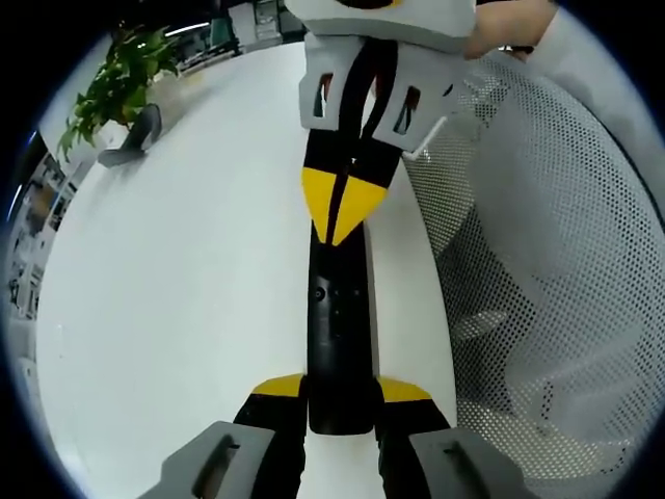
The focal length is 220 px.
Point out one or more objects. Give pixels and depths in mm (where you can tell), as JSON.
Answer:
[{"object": "potted plant", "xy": [114, 83]}, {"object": "white table", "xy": [187, 260], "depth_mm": 162}, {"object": "long black remote", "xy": [338, 333], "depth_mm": 121}]

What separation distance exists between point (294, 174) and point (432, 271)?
0.508ft

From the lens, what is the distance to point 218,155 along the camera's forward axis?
0.221m

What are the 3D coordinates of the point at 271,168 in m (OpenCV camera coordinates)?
(-0.075, -0.102, 0.203)

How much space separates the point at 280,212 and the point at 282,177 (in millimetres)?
46

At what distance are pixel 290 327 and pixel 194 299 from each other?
0.087 m

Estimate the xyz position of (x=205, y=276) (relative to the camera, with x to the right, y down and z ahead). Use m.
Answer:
(-0.115, 0.007, 0.156)

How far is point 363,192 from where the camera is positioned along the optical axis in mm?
111

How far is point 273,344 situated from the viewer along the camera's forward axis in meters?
0.136

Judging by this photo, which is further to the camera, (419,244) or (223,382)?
(419,244)

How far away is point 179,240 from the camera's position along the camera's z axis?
171 millimetres

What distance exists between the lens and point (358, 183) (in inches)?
4.26

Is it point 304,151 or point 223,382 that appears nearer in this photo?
point 223,382

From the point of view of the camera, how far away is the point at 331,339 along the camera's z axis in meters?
0.119

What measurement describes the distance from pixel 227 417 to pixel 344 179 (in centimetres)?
17.5

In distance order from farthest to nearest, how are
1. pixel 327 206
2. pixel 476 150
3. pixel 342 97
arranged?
1. pixel 476 150
2. pixel 327 206
3. pixel 342 97

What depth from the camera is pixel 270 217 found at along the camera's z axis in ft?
0.581

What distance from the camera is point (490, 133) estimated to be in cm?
15.2
